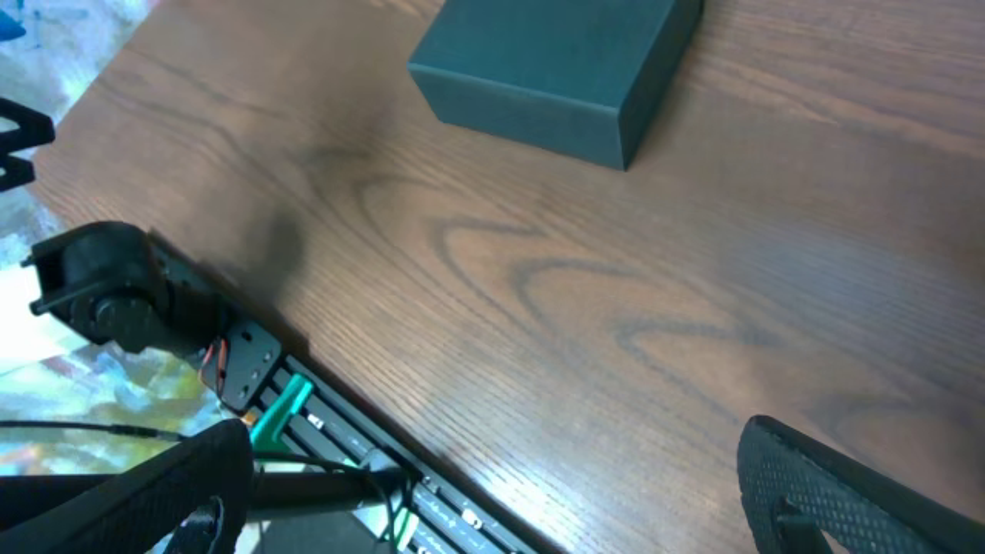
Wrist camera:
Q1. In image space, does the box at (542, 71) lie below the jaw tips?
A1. no

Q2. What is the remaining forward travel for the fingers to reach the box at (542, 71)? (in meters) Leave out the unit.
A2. 0.351

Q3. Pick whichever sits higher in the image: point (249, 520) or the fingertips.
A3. the fingertips

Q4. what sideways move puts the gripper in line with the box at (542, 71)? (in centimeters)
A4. right by 4.0

